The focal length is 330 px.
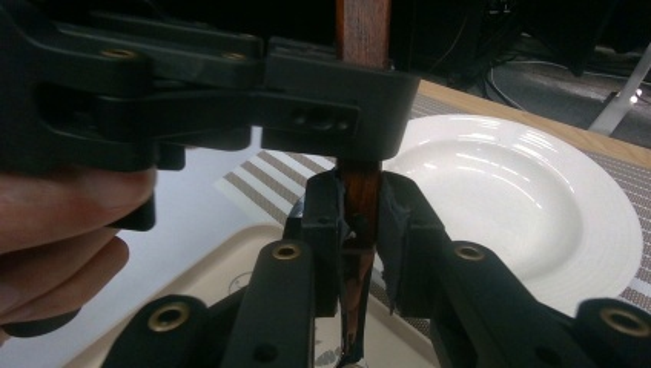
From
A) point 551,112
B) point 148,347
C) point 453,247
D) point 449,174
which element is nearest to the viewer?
point 148,347

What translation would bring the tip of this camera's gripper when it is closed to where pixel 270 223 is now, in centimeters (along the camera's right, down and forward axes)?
(-5.6, 2.8, 17.7)

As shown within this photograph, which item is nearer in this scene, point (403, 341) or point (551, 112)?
point (403, 341)

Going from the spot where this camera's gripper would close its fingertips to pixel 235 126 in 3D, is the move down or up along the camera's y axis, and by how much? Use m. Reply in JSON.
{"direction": "up", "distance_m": 0.020}

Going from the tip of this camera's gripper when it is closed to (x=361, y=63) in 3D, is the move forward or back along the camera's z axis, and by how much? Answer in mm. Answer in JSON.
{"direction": "back", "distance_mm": 30}

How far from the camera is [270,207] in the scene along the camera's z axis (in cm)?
32.1

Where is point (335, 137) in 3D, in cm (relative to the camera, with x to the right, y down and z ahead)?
(0.2, -1.0, 7.1)

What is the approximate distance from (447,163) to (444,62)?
1347 mm

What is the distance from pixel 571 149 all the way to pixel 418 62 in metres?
1.344

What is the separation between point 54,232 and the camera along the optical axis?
84mm

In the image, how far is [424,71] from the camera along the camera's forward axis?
152.5cm

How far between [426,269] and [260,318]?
0.040 metres

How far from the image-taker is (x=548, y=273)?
221 millimetres

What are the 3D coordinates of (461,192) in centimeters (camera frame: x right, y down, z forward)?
(12.3, 0.8, 30.1)

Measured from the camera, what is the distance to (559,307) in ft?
0.638

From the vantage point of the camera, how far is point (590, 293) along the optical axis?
0.652 ft

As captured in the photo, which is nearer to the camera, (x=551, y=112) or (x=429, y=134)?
(x=429, y=134)

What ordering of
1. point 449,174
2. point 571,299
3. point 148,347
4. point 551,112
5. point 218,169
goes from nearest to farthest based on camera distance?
point 148,347 < point 571,299 < point 449,174 < point 218,169 < point 551,112

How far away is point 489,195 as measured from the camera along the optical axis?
29.4cm

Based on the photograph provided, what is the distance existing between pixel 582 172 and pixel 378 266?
0.183m

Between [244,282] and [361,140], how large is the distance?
221 mm

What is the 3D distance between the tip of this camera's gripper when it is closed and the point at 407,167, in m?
0.220

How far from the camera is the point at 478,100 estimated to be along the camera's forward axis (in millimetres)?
450

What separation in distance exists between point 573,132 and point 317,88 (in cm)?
43.5

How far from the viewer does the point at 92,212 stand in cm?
8.5

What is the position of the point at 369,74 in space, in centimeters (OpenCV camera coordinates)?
(0.9, -2.2, 6.8)

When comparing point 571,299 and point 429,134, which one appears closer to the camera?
point 571,299
